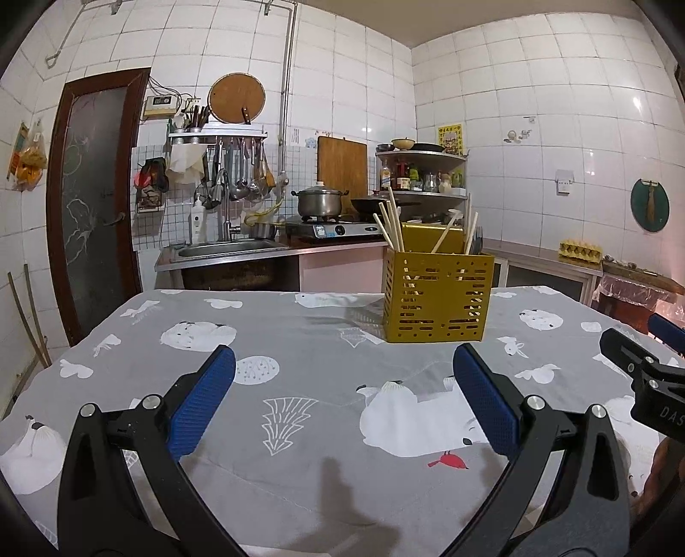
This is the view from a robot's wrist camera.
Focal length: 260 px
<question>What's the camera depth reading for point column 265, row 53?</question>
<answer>1.301 meters</answer>
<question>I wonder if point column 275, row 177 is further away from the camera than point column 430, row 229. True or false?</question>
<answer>true</answer>
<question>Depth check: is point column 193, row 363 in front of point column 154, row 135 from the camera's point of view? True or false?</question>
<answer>true</answer>
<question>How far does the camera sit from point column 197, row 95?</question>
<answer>1.153 meters</answer>
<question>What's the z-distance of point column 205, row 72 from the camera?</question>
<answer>1.127 meters</answer>
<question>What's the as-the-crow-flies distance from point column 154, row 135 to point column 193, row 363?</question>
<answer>1.497 meters</answer>
